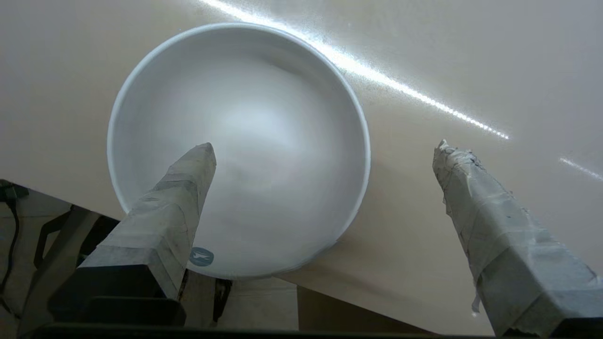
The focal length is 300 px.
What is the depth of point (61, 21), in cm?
17.0
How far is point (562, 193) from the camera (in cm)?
21.5
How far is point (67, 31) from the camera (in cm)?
17.1
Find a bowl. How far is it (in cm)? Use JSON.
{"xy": [263, 132], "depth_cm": 18.8}
